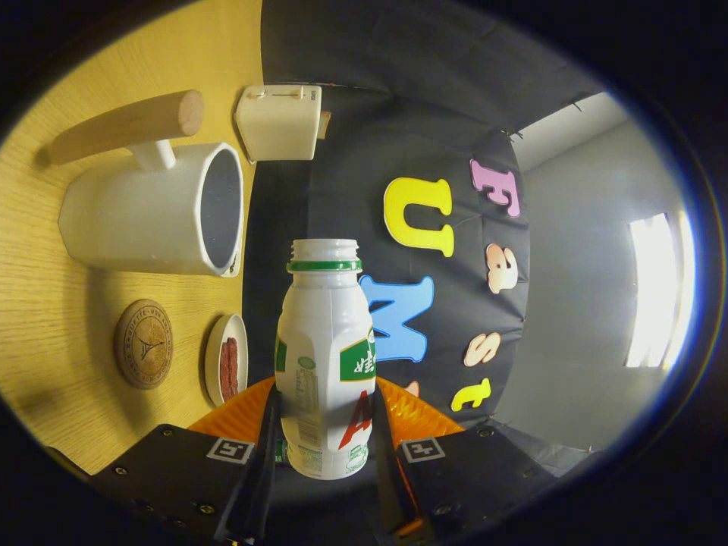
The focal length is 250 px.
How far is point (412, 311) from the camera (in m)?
0.738
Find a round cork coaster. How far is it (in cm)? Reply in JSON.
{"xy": [143, 332], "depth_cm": 15.8}
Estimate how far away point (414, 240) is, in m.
0.726
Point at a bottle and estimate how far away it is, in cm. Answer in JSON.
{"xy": [325, 366], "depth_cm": 10.2}
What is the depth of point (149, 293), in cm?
17.7
